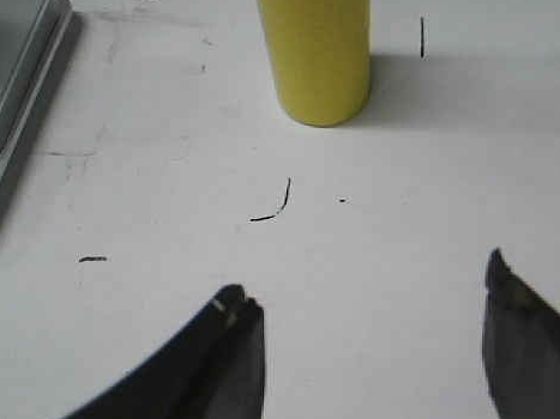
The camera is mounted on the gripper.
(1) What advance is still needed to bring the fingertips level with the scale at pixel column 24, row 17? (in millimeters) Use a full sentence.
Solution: Counting only the direction the gripper points, the scale at pixel column 24, row 17 is ahead of the jaw tips by 296mm.
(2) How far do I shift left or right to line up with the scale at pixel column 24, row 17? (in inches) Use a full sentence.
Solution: The left-right offset of the scale at pixel column 24, row 17 with respect to the end effector is 8.7in to the left.
